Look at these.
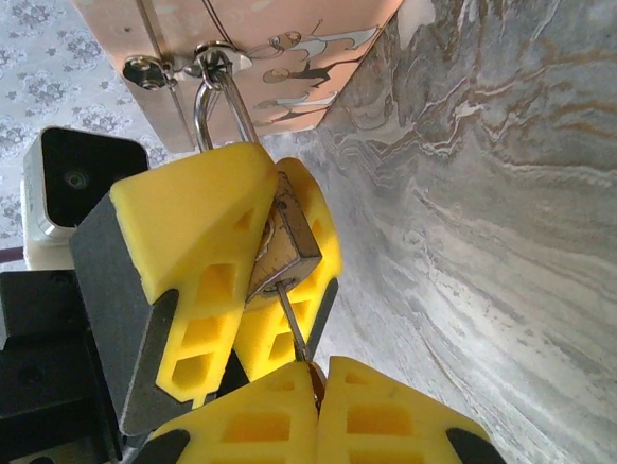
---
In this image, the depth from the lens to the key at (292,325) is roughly 10.8 centimetres.
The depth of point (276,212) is 9.8 centimetres.
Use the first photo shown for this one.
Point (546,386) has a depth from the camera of 9.2 centimetres.
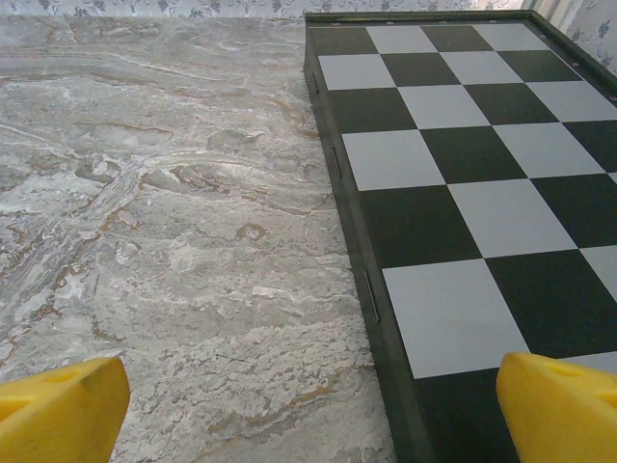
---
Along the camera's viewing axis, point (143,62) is 30.2 centimetres out.
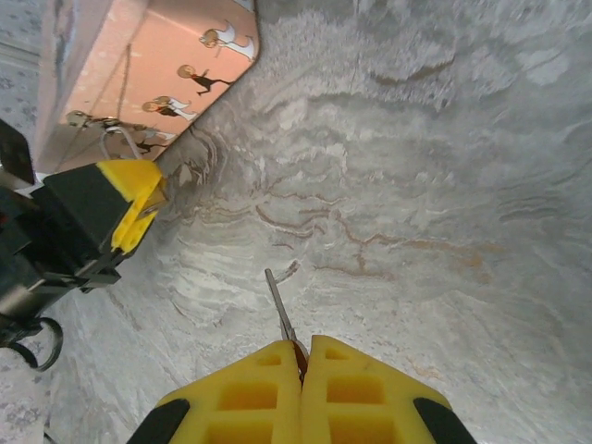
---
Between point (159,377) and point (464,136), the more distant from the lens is point (159,377).
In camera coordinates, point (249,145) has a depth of 24.0 centimetres.
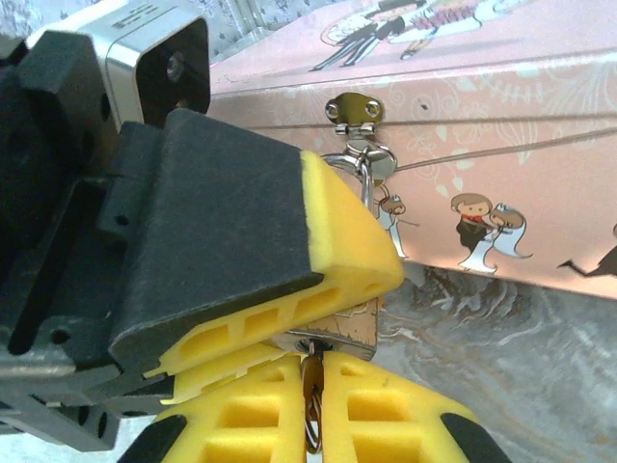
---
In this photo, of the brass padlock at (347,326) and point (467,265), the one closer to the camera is the brass padlock at (347,326).
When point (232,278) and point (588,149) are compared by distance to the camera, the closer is point (232,278).
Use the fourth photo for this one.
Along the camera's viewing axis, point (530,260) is 14.0 centimetres out.
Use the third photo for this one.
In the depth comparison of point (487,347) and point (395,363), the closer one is point (487,347).
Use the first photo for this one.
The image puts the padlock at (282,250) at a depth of 9.6 centimetres.
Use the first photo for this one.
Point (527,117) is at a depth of 8.2 centimetres.
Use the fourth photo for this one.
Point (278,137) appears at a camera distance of 16.1 centimetres.
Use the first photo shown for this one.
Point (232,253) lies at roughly 9.5 centimetres from the camera.
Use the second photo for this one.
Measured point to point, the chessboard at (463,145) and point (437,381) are 11.9 centimetres apart.
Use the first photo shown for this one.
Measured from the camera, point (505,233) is 9.5 centimetres away.
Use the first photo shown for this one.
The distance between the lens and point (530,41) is 7.7 centimetres.
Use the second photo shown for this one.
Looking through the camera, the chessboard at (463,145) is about 18.4 centimetres away.
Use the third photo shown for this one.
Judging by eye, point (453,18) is 14.4 centimetres from the camera.
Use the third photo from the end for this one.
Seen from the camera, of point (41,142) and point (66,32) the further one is point (66,32).
